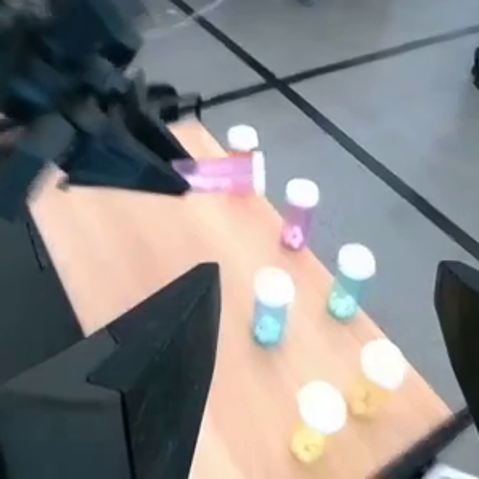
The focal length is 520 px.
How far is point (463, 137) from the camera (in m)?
2.400
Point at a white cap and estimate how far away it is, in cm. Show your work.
Position in the image: (319, 399)
Endpoints: (299, 408), (346, 408)
Size in pixels = 346 - 299 = 47 px
True size: about 2.7 cm
Depth = focal length * true size / size in pixels = 520 * 2.7 / 47 = 29.9 cm
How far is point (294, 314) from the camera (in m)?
0.412
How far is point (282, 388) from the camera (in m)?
0.367
